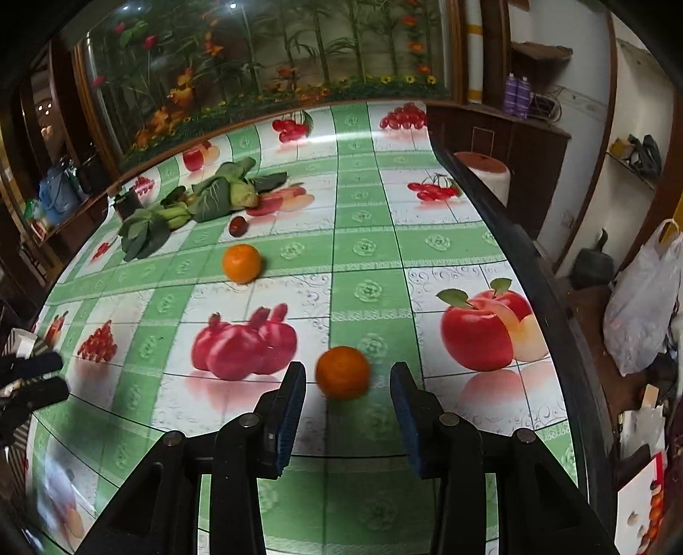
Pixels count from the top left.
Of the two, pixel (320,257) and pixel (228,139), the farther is pixel (228,139).
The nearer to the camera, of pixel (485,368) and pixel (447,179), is pixel (485,368).
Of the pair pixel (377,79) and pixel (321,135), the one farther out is pixel (377,79).
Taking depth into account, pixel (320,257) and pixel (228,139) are 361 millimeters apart.
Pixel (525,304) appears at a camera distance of 171 millimeters.
